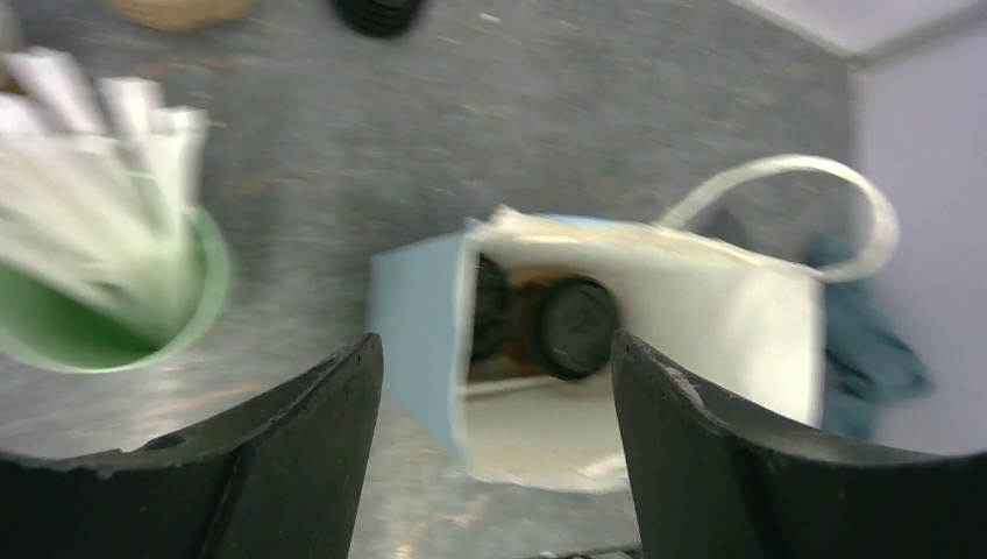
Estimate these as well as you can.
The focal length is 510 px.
[INFO] the paper cup at (59,337) left/right of gripper: left
[INFO] the paper cup at (59,337) forward offset from the gripper tips along the gripper's axis: 74 mm
